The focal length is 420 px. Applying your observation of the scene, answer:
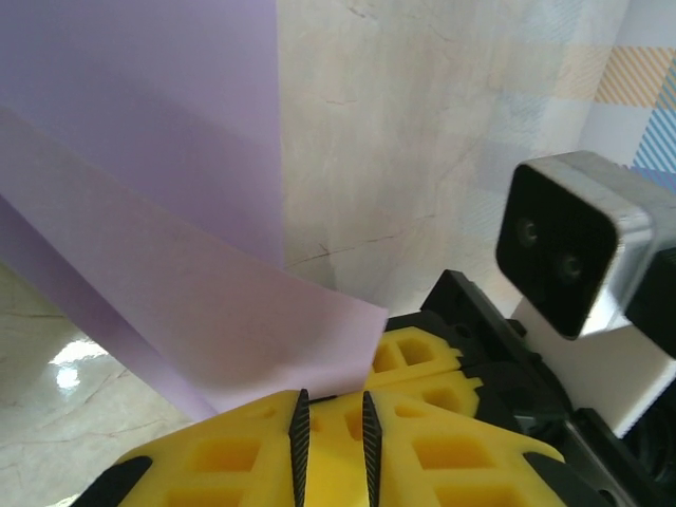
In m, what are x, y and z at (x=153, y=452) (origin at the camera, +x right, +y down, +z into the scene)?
(-0.028, 0.031, 0.065)

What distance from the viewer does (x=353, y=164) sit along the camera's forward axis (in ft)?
0.50

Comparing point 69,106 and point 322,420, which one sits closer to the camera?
point 69,106

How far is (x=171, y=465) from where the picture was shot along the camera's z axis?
6.1 cm

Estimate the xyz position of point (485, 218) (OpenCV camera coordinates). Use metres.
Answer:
(0.119, -0.029, 0.321)

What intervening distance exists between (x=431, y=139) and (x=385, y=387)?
12.6cm

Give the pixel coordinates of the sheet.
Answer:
(158, 211)

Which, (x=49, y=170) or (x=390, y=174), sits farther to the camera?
(x=390, y=174)

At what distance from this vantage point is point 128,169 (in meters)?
0.09

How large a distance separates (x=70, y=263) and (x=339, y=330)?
0.210ft

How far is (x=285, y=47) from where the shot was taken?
10.9cm

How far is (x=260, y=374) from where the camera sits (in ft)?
0.36

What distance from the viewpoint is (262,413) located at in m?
0.08

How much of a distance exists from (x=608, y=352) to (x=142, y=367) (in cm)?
13.4

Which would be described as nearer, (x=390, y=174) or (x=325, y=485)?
(x=325, y=485)

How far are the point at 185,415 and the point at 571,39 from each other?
437 millimetres

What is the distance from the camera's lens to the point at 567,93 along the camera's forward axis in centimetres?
43.2

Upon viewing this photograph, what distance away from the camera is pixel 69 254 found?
0.08m
